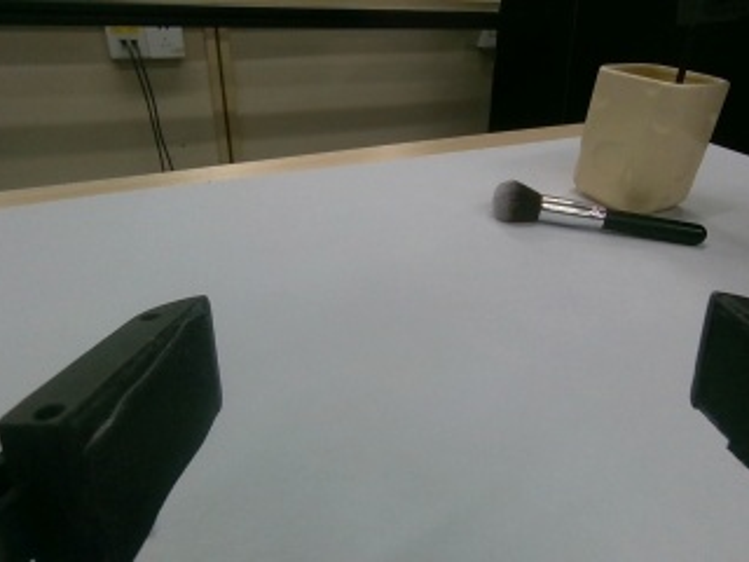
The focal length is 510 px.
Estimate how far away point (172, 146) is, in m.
1.42
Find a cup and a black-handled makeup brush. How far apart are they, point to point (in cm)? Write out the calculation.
Cup: pixel (651, 113), depth ≈ 38.4 cm
Black-handled makeup brush: pixel (520, 204), depth ≈ 39.6 cm
Difference in the image plane ≈ 11.8 cm
Depth difference = 39.6 − 38.4 = 1.2 cm
Distance = √(difference in the image plane² + depth difference²) = √(11.8² + 1.2²) = 11.9 cm
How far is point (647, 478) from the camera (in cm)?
20.8
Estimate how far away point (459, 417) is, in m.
0.23
